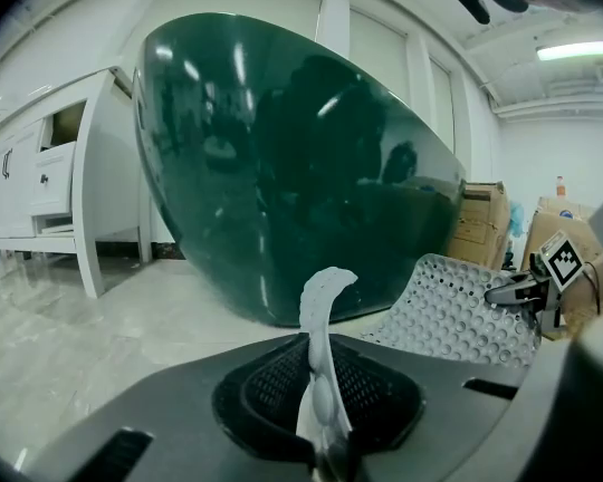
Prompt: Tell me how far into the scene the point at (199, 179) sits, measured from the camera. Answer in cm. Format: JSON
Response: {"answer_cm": 23.3}

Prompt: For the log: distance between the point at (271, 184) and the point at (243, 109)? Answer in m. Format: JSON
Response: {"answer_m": 0.114}

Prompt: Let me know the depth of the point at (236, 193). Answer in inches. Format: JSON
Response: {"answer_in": 9.5}

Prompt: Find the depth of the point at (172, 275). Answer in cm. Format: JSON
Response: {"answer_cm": 61.9}

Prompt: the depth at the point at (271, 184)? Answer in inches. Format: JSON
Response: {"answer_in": 9.6}

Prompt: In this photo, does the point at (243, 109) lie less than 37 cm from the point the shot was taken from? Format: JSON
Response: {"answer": true}

